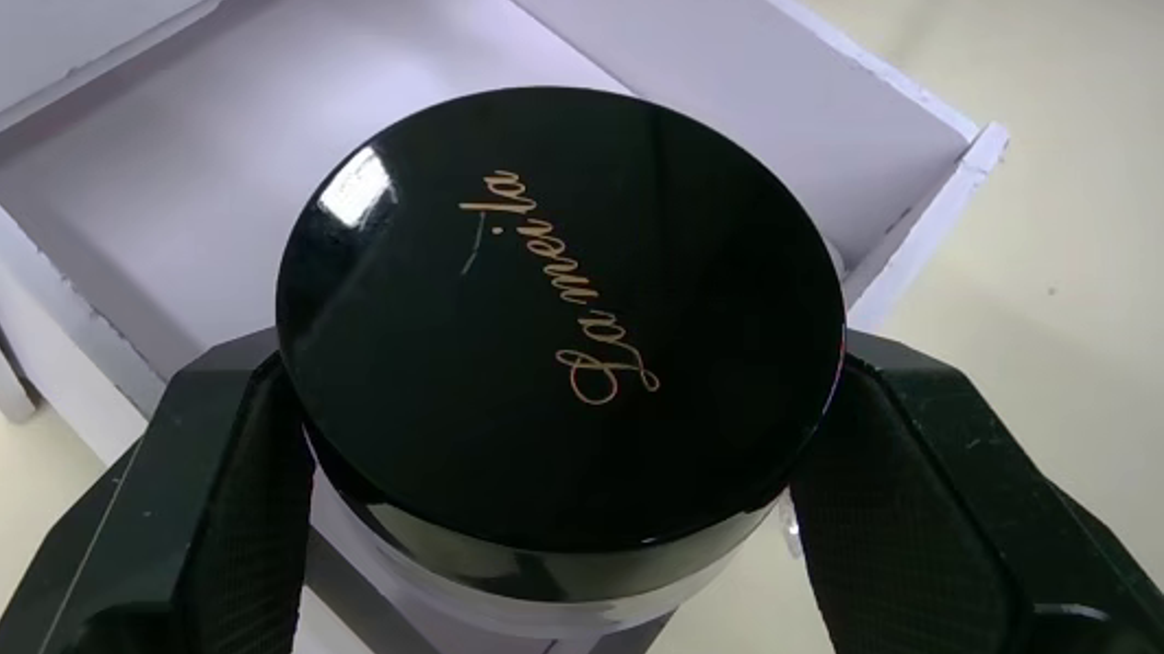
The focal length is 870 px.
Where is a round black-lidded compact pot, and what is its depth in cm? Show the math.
Pixel: (559, 307)
Opposite edges: (368, 528), (744, 152)
Size in pixels = sqrt((744 - 368)^2 + (528 - 152)^2) = 532 px
True size ≈ 5.1 cm
Distance from the camera = focal length * true size / size in pixels = 870 * 5.1 / 532 = 8.3 cm
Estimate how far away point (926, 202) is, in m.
0.15
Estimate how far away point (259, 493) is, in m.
0.07
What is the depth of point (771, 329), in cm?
7.5
